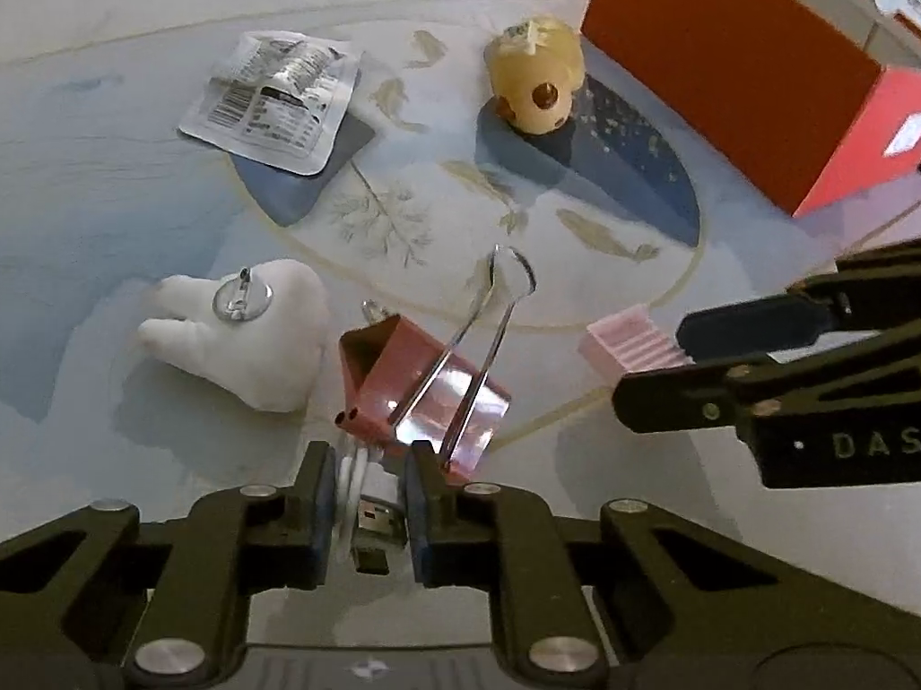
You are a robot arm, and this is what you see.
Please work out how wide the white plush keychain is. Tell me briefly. Around 5.8 cm, I'd say.
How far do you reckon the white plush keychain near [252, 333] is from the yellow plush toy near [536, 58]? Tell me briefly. About 20.6 cm.
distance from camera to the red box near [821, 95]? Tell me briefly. 29.5 cm.
